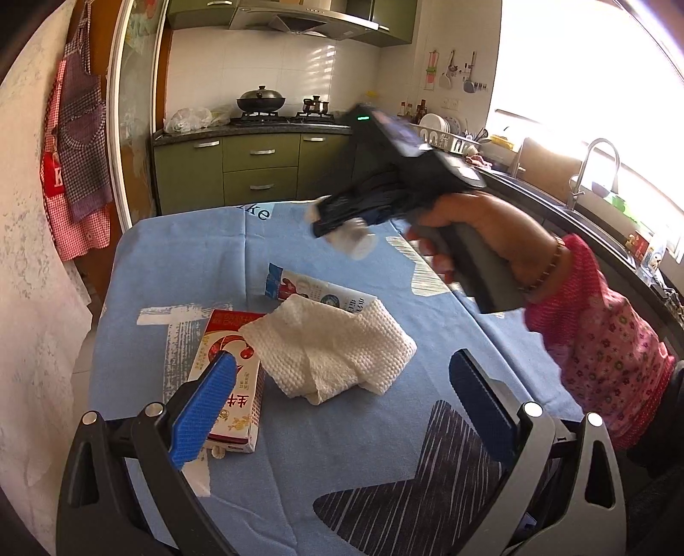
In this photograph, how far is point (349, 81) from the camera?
1.692m

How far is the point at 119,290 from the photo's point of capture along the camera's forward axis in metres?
0.253

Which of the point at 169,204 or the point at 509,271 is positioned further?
the point at 169,204

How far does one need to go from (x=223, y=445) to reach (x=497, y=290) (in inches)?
8.84

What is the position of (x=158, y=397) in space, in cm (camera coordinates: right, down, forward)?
(-15.2, 9.7, 16.9)

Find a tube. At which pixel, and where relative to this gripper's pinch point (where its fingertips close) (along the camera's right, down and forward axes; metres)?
(316, 291), offset (-0.022, -0.025, 0.140)

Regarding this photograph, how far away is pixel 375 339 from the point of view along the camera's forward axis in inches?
8.97

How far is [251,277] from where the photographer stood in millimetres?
310

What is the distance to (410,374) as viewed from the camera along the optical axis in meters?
0.228

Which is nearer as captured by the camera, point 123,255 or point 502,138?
point 123,255

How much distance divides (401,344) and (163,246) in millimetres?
350

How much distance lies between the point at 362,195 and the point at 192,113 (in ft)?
5.541

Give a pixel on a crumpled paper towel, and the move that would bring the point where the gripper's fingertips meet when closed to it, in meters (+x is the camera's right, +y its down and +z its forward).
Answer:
(329,349), offset (-0.008, 0.023, 0.091)

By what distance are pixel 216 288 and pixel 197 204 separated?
4.319 feet

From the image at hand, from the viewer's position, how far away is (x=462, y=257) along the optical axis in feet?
0.617

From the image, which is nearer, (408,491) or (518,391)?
(408,491)

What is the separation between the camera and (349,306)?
0.268 meters

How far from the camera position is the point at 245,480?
0.134 m

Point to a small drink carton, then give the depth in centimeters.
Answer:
[244, 385], 16.4 centimeters

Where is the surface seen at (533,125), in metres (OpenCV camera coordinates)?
(1.112, -0.898, 0.986)
